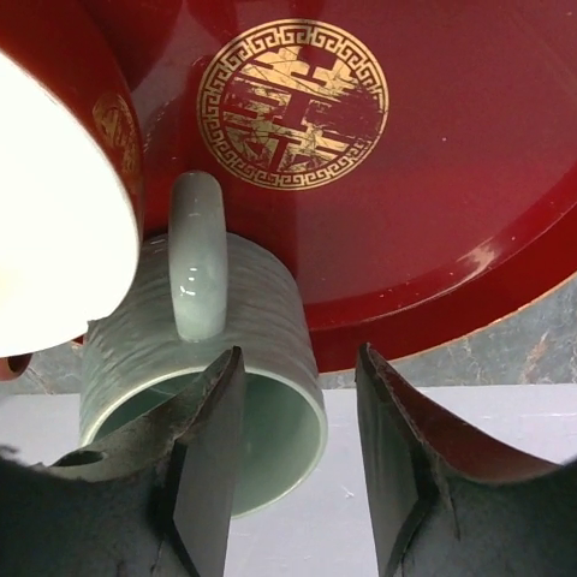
How deep is the grey-blue cup near (155, 349) relative to the fingertips, in the gripper's pointing direction? Use centimetres. No need to be exact. Digits only.
2

Which way is the grey-blue cup near (155, 349) from the gripper, left or right?
left

